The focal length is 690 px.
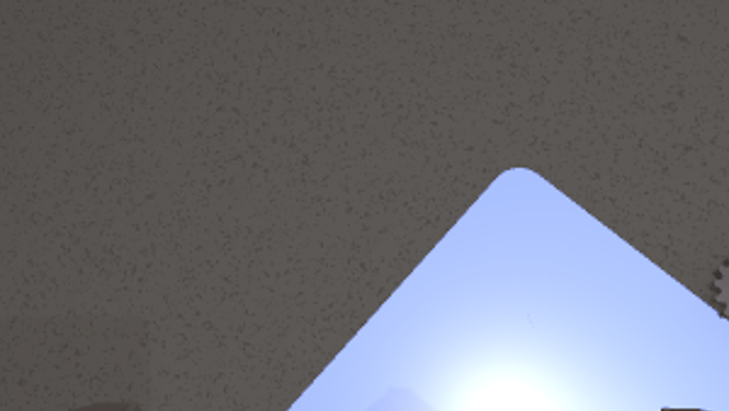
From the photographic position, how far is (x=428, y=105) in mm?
379

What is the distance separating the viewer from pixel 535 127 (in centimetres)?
36.8

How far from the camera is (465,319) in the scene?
0.34 meters

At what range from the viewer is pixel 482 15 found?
0.39m

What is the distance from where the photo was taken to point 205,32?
1.339 feet

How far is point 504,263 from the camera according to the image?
0.34 metres

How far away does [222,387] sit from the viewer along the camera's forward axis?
1.117 feet

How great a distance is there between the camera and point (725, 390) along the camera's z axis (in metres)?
0.31
